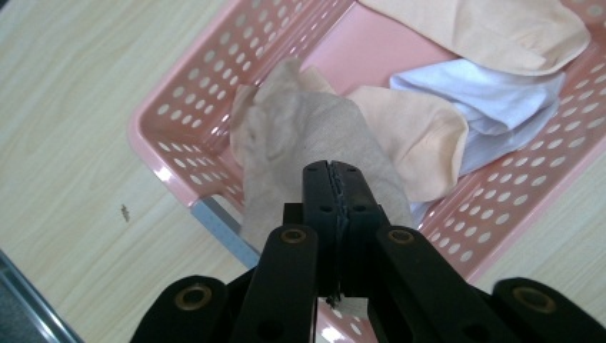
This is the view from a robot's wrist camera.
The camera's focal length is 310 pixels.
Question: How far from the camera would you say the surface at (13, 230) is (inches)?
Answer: 11 inches

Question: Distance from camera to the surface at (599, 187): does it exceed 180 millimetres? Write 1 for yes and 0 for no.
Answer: 1

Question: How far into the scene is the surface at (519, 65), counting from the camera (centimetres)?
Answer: 23 centimetres

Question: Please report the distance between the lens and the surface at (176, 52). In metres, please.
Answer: 0.27 metres

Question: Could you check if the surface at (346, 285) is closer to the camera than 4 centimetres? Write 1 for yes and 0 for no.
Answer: 0

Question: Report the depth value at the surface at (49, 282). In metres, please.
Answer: 0.28 metres

